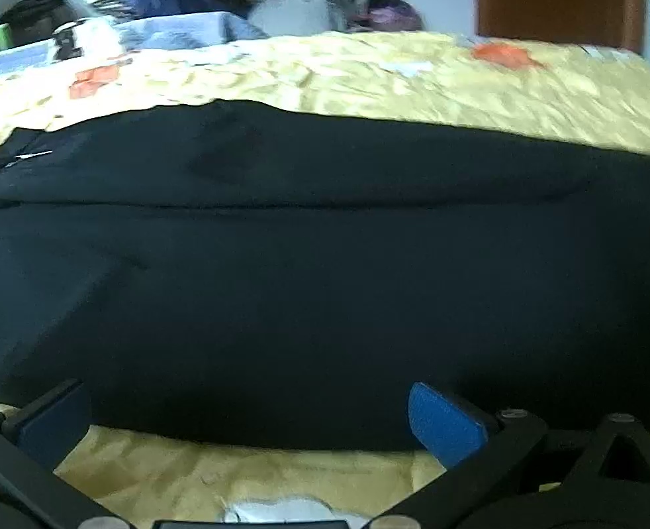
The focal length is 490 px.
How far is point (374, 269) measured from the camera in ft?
0.776

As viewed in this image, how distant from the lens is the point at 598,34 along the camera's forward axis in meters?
2.050

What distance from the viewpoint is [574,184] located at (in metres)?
0.281

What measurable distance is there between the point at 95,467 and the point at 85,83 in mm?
626

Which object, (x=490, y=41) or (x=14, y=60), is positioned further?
(x=14, y=60)

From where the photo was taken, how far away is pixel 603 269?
8.89 inches

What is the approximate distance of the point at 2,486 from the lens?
5.9 centimetres

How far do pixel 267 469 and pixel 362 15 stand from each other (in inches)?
85.37

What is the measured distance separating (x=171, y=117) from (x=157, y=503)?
0.957 ft

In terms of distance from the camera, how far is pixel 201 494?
16.2 cm

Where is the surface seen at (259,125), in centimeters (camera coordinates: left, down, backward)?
(4.3, -9.5, -32.9)

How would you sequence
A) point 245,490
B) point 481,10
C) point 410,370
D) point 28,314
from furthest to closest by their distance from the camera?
1. point 481,10
2. point 28,314
3. point 410,370
4. point 245,490

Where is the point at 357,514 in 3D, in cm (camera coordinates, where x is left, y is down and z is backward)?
(-1.3, 8.5, -15.4)

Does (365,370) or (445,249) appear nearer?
(365,370)

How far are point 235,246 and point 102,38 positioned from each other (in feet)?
2.990

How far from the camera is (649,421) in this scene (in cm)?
16.5

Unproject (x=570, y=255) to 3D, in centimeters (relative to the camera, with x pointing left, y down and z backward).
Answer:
(-12.8, -0.5, -23.6)

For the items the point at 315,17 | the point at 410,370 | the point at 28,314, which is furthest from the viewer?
the point at 315,17

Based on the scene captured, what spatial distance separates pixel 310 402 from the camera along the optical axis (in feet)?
0.605

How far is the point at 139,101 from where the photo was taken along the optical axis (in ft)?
1.668

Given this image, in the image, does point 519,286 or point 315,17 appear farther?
point 315,17

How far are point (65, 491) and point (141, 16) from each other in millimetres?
1931

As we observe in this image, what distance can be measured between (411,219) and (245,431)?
0.472 feet
